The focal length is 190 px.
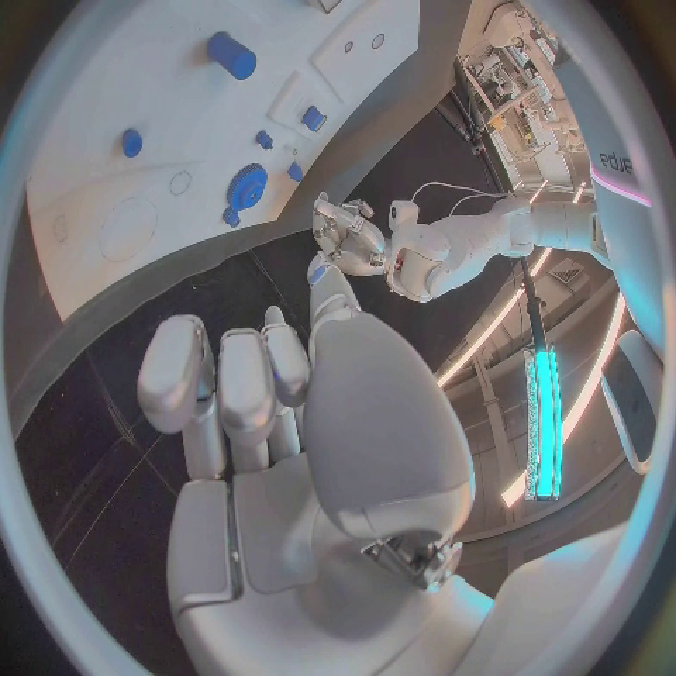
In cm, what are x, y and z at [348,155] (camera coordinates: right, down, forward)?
(4.2, -35.9, 38.7)

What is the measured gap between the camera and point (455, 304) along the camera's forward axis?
1112 millimetres

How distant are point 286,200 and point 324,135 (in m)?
0.142

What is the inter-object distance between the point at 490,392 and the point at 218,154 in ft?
9.659

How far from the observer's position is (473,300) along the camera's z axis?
1103mm

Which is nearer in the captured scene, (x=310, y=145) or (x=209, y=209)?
(x=209, y=209)

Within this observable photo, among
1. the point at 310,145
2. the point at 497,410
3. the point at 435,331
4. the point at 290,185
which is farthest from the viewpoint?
the point at 497,410

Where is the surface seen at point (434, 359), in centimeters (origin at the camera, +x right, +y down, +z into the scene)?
(72.7, 12.6, 122.7)

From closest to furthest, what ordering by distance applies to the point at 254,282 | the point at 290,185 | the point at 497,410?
the point at 290,185, the point at 254,282, the point at 497,410

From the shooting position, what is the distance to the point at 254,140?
16.5 centimetres

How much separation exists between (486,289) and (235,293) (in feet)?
5.227

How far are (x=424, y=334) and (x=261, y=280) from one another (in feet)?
3.399

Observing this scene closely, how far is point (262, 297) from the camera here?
0.936 meters

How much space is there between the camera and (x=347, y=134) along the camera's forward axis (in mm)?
296

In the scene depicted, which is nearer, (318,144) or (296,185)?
(318,144)

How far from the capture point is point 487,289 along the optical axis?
108.1 cm

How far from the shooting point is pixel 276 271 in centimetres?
97.6

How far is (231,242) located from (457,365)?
262.2cm

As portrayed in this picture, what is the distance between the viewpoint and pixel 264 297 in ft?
3.091

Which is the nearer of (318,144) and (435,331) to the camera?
(318,144)

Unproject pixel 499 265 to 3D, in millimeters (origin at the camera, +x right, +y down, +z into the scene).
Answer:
(1221, -421, 1028)

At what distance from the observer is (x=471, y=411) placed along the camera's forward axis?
223.6 cm

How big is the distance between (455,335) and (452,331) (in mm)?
41
